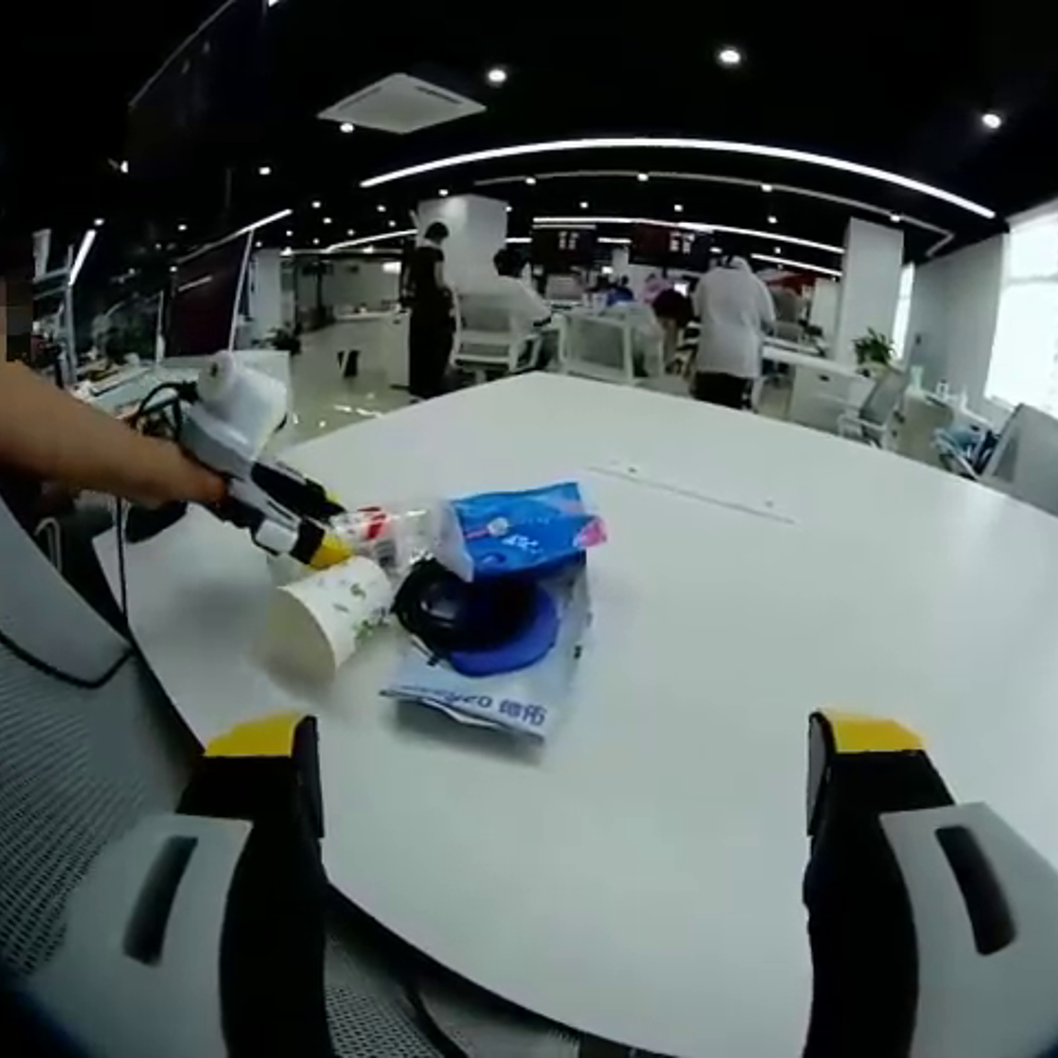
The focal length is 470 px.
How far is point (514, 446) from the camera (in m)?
0.736
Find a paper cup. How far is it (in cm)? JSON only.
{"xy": [322, 616], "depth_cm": 26.4}
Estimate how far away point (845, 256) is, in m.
4.164
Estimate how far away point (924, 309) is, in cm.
381.3
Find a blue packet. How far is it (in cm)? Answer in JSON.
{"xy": [499, 534], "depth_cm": 35.3}
